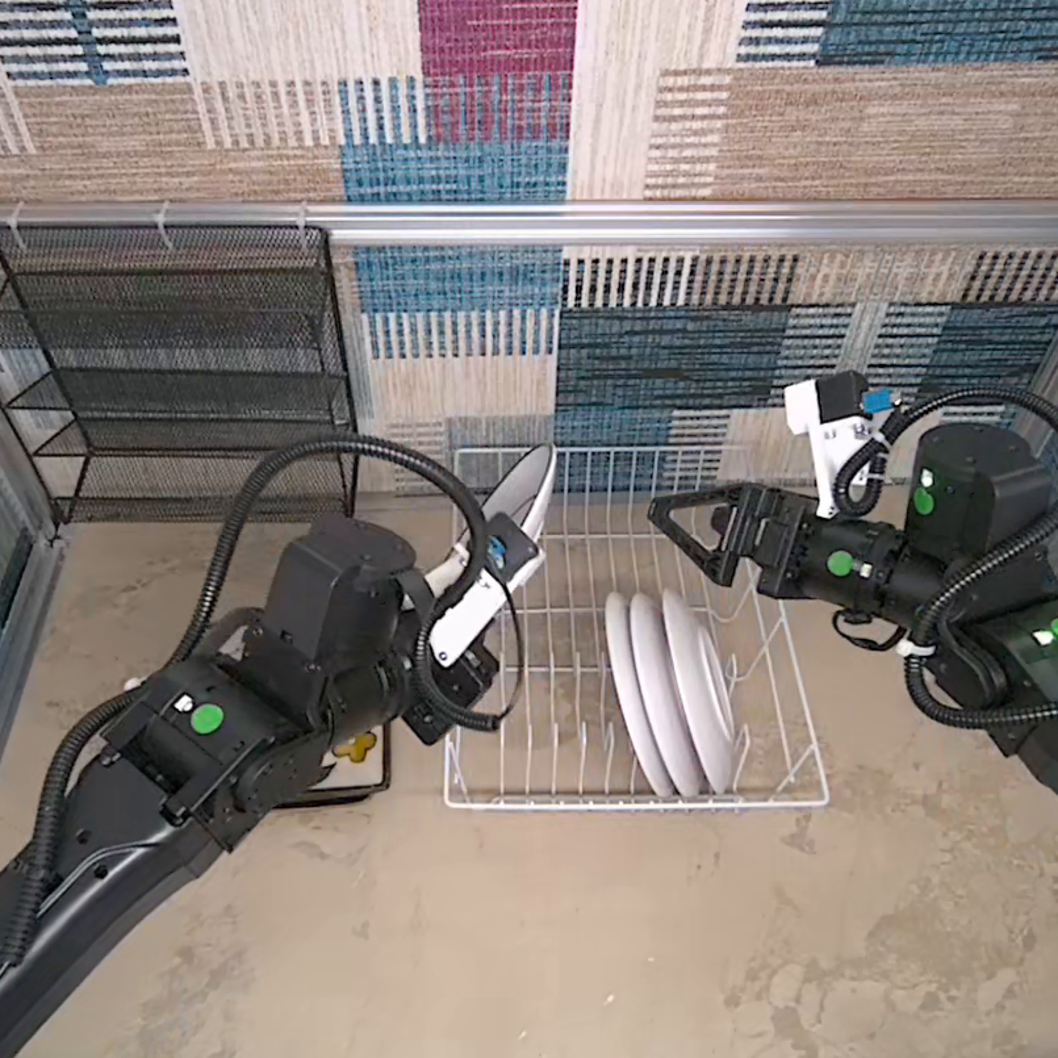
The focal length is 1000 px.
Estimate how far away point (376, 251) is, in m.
1.012
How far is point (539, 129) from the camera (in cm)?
91.1
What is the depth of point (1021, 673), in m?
0.510
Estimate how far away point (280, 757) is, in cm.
47.0
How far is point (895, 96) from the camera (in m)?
0.891
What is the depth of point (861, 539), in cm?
61.0
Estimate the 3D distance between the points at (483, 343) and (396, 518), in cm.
24.0
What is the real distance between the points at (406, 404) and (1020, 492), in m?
0.761
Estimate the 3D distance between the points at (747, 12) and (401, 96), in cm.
30.0
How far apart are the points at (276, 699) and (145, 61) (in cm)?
64.0
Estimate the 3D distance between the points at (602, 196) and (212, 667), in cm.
66.5
